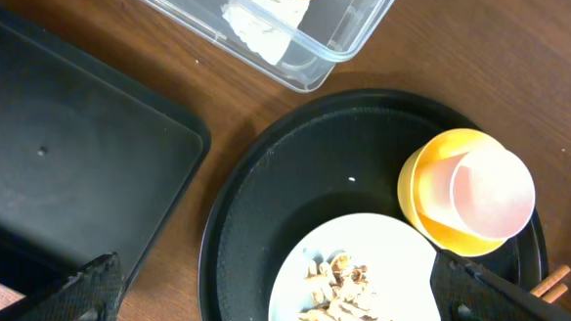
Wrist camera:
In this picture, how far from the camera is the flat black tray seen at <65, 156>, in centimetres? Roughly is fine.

I'd say 29 centimetres.

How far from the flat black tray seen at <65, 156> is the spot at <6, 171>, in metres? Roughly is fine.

~0.05 metres

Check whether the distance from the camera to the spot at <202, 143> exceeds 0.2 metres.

Yes.

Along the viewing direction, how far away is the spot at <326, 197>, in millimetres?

The depth is 327 millimetres.

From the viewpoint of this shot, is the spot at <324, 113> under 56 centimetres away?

Yes.

